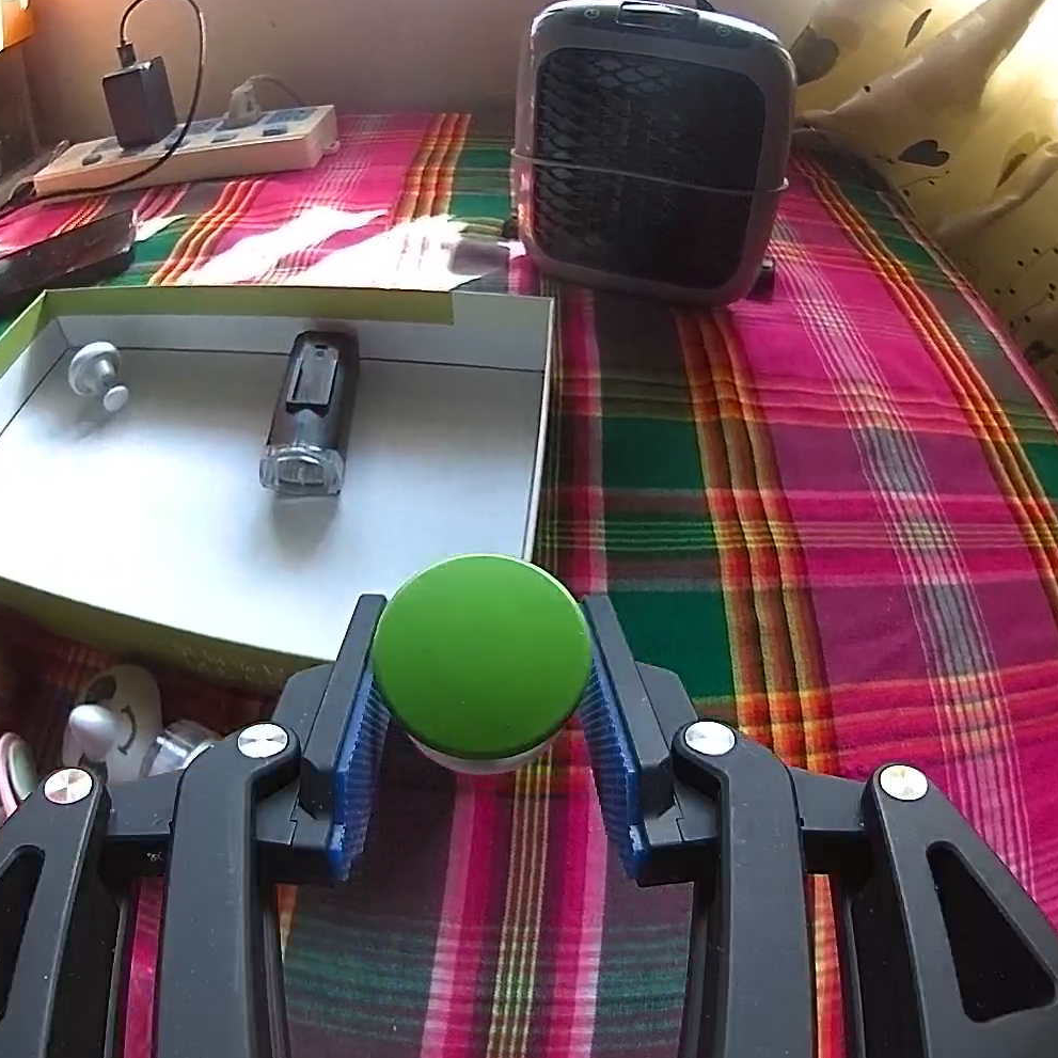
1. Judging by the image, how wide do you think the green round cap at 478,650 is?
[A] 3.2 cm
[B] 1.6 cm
A
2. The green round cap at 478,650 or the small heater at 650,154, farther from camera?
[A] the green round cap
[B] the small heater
B
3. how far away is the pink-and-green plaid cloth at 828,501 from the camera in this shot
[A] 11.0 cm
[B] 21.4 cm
B
